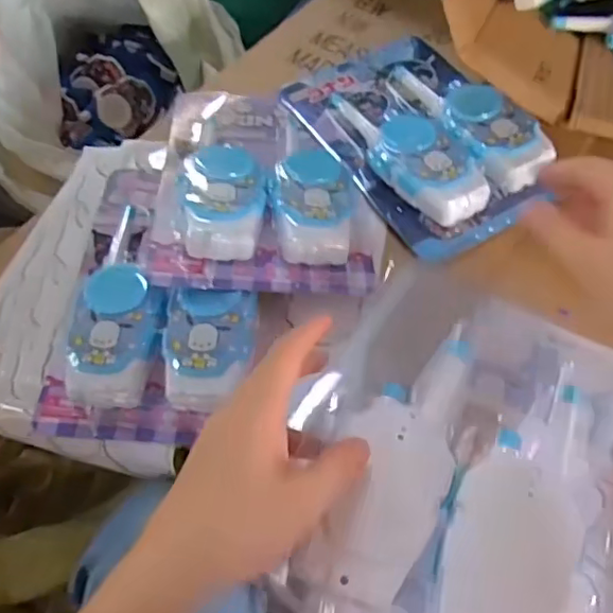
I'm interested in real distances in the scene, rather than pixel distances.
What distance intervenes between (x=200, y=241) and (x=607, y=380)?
0.967 ft

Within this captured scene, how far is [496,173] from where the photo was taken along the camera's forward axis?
0.505 metres

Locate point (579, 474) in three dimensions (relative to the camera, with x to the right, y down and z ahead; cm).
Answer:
(15.4, 9.5, 34.7)

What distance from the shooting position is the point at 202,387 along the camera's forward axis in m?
0.411

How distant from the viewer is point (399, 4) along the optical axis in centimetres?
67.6

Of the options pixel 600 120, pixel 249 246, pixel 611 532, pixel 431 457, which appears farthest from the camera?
pixel 600 120

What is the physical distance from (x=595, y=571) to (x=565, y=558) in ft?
0.302

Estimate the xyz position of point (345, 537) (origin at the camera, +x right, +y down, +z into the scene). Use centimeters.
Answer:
(1.9, 11.4, 30.3)

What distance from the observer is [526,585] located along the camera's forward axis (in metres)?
0.294

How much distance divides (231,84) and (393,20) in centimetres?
18.7

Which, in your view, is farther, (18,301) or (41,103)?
(41,103)

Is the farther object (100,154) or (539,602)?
(100,154)

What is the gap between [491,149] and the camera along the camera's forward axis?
0.506 meters

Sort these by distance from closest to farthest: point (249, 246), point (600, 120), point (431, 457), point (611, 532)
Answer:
point (431, 457) < point (611, 532) < point (249, 246) < point (600, 120)

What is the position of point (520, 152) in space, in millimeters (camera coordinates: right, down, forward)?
(175, -126, 503)

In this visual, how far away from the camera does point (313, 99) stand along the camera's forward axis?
0.590 metres

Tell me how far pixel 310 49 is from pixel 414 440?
0.460 meters

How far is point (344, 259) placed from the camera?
0.453 metres

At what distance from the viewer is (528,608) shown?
0.947 ft

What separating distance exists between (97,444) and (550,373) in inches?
13.03

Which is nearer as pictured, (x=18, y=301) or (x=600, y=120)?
(x=18, y=301)

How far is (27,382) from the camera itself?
18.23 inches

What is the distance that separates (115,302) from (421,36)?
1.389 feet
